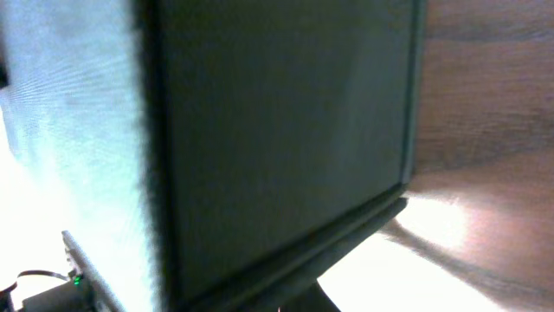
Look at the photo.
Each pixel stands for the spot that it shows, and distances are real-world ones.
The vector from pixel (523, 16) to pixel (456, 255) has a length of 7 cm.
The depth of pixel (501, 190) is 7 cm.
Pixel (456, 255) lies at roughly 8 cm from the camera.
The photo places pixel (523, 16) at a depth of 7 cm.
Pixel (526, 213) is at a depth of 7 cm.
